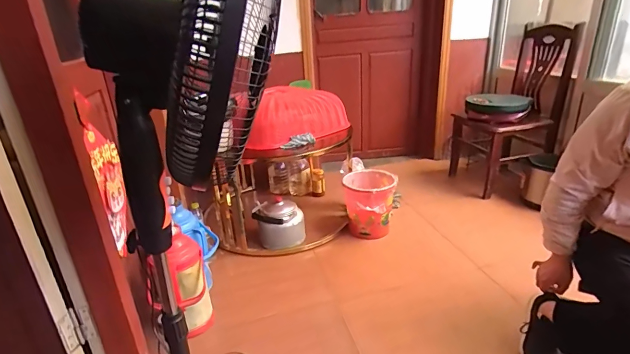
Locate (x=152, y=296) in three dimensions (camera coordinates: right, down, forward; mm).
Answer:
(-460, 338, 1033)

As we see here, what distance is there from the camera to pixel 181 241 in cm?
110.0

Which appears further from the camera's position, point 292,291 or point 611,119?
point 292,291

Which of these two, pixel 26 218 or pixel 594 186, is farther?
pixel 594 186

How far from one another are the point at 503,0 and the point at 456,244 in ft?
4.846

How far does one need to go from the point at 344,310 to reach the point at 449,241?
2.321ft

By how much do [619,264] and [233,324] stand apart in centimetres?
110.4

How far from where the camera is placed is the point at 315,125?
1791 millimetres

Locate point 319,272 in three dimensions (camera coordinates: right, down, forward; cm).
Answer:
(1.6, 38.4, 146.7)

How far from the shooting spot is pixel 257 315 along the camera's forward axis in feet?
4.132

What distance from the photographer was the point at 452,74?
2.314 metres

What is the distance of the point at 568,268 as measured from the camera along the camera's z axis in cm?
99.2

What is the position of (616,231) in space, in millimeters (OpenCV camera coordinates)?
(732, 132, 884)

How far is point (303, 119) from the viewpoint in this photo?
1.735 m

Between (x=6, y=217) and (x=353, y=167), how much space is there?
52.89 inches

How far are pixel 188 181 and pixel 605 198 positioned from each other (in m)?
0.998

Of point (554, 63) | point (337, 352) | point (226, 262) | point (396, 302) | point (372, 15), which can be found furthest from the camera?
point (372, 15)

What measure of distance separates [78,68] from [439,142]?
2116mm

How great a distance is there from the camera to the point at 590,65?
1689mm

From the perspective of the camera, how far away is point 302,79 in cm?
207.9

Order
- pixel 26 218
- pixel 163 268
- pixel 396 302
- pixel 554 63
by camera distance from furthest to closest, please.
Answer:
pixel 554 63
pixel 396 302
pixel 26 218
pixel 163 268

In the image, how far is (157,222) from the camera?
0.609 meters

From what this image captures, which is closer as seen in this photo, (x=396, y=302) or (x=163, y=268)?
(x=163, y=268)
